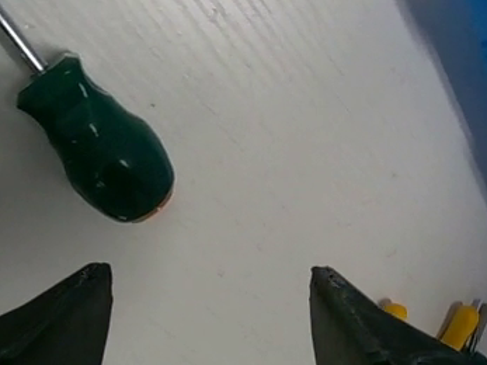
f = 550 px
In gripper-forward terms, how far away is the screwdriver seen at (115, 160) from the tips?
The screwdriver seen at (115, 160): 1.9 in.
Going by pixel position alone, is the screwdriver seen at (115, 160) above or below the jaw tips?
In the photo, the screwdriver seen at (115, 160) is above the jaw tips.
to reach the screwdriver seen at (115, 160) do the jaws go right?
No
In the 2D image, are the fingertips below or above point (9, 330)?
The fingertips appear above point (9, 330) in the 2D image.
